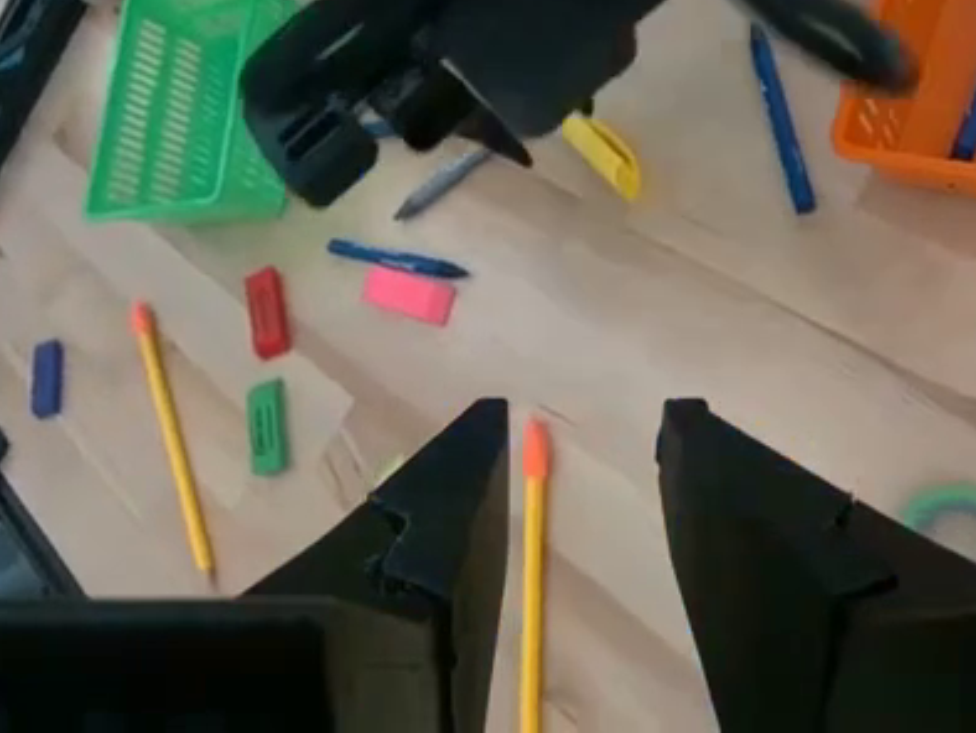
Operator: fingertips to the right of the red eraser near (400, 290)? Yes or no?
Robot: yes
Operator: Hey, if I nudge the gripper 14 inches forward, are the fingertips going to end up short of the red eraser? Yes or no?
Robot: no
